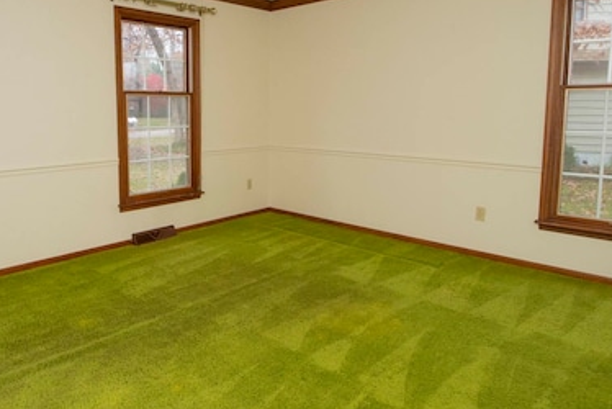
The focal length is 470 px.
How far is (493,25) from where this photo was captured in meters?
3.96

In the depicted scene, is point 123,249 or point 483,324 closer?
point 483,324

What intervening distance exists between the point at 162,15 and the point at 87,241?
7.17 ft

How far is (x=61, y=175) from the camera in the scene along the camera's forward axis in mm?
3589

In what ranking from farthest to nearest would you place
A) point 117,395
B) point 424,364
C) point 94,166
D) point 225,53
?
point 225,53
point 94,166
point 424,364
point 117,395

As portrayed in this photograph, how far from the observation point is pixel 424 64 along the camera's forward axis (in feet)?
14.2

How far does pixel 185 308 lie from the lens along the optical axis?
9.84 feet

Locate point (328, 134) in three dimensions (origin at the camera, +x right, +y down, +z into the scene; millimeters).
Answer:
(211, -757, 5078)

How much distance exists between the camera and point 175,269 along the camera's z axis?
3663 millimetres

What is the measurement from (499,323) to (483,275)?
83 centimetres

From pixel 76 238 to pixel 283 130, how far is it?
263cm

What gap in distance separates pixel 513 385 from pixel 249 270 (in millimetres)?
1905

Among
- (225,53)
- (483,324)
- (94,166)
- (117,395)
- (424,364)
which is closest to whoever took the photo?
(117,395)

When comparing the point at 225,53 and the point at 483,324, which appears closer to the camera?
the point at 483,324

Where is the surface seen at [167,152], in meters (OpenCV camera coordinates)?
(-1.39, -0.52, 4.52)

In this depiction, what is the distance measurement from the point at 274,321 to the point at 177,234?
6.60 feet

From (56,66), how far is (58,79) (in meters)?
0.10

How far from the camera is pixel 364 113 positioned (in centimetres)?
478

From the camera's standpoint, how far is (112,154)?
3.94 metres

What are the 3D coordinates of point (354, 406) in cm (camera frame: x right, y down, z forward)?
(19, 86, 217)

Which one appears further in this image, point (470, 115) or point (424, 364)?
point (470, 115)

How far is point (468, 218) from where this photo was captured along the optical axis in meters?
4.35

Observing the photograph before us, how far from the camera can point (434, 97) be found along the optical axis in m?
4.34
